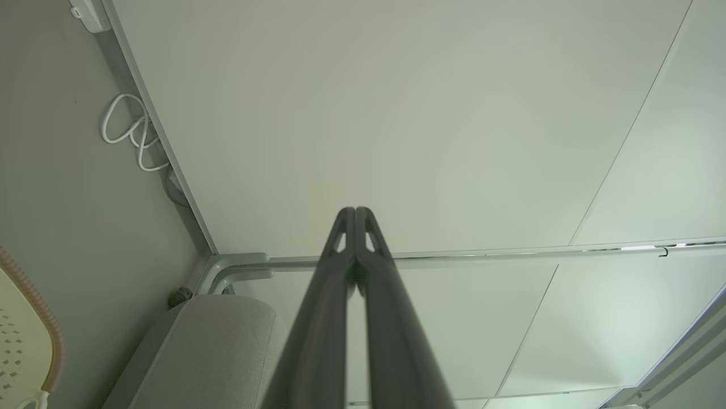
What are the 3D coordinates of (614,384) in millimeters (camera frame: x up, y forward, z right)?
(-1096, 1509, 1449)

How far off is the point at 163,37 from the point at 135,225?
0.440m

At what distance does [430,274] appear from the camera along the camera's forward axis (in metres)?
0.958

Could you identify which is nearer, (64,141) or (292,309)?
(64,141)

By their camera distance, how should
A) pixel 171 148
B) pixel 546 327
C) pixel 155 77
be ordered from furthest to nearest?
pixel 546 327, pixel 171 148, pixel 155 77

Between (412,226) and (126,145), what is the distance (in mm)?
782

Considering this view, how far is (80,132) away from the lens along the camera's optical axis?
0.526 m

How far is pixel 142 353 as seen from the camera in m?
0.567

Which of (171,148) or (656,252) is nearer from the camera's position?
(171,148)

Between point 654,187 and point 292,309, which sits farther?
point 292,309

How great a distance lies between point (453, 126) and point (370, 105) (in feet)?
0.701

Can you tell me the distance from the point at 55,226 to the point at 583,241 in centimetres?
137.0

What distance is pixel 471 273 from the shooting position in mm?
954

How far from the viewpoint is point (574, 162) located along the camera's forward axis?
0.747 m

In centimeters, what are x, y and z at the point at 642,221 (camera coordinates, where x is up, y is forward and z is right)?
(-8.8, 87.2, 91.2)

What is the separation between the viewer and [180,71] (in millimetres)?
592

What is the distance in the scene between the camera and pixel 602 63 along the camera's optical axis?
0.604m

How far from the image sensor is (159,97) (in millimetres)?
621

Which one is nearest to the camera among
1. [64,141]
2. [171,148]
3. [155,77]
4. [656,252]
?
[64,141]

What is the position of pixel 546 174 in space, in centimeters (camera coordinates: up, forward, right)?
(5.9, 76.6, 51.0)

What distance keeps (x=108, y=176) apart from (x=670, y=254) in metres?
1.669

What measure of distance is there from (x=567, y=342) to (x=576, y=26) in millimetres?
1296

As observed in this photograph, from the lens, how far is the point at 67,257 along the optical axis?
489mm
